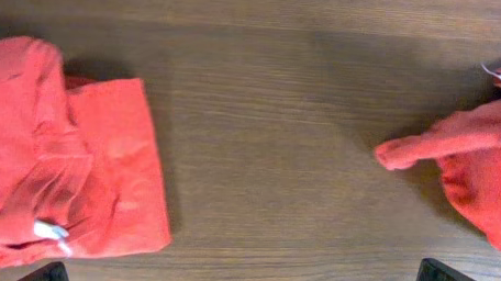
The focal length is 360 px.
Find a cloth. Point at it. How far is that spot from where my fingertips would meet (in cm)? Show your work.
Where the fingertips would meet: at (242, 280), depth ≈ 9.5 cm
Cloth: at (31, 187), depth ≈ 32.5 cm
Forward = object depth − fingertip depth = 32.5 − 9.5 = 23.0 cm
Right of the fingertips ≈ -19.6 cm
Down from the fingertips ≈ -0.4 cm
Total distance = √(forward² + right² + down²) = √(23.0² + (-19.6)² + (-0.4)²) = 30.2 cm
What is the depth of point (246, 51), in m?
0.395
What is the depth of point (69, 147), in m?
0.334
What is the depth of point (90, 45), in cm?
39.1
